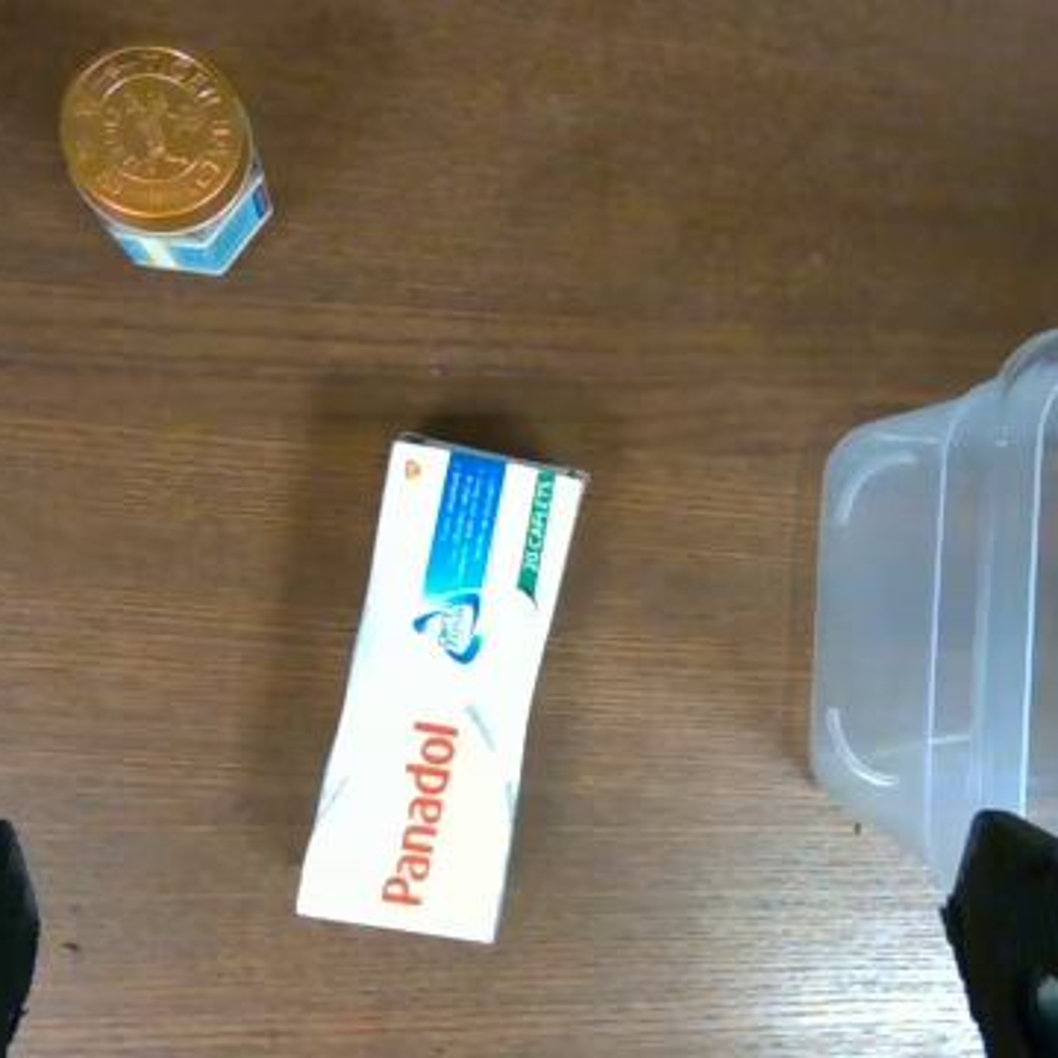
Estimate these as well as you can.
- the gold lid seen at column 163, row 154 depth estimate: 21 cm
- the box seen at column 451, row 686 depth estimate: 23 cm
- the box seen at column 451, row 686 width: 4 cm
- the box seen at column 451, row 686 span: 12 cm
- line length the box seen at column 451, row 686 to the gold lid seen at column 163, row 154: 14 cm
